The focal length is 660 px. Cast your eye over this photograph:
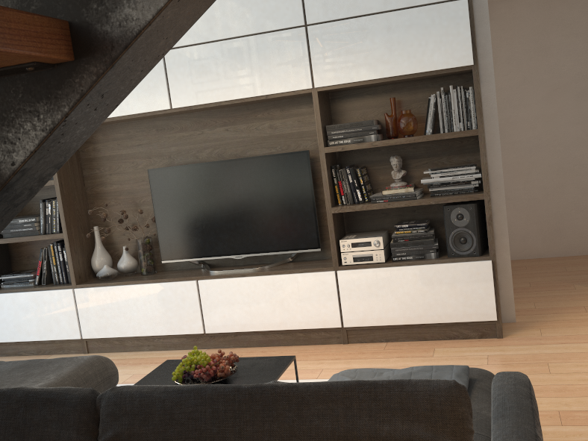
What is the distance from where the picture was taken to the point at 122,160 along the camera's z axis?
198 inches

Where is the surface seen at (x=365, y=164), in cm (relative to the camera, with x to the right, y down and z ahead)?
(49, -38, 450)

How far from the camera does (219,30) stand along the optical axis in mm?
4313

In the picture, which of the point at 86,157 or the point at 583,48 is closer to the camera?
the point at 86,157

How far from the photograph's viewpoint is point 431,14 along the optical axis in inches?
154

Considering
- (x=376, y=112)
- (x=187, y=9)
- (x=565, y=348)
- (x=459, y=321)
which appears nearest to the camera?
(x=187, y=9)

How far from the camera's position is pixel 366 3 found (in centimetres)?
402

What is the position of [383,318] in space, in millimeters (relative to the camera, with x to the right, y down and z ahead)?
(580, 636, 4285)

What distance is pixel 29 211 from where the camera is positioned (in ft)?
17.5

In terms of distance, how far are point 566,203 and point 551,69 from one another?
4.04 ft

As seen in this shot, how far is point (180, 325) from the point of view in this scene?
472 centimetres

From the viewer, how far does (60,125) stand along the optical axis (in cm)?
89

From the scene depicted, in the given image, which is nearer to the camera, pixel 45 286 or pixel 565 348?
pixel 565 348

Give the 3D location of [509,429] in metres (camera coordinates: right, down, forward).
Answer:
(0.50, 0.49, 1.52)

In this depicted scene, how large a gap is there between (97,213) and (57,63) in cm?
446

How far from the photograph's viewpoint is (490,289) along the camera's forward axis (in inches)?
160

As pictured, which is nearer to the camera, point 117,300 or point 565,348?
point 565,348

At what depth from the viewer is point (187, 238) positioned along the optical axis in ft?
15.8

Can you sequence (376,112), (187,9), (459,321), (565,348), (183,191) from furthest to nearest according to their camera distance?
(183,191) → (376,112) → (459,321) → (565,348) → (187,9)

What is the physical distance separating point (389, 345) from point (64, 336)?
96.4 inches

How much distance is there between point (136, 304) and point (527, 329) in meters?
2.70

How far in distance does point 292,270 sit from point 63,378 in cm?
171

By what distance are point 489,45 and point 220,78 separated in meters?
1.74
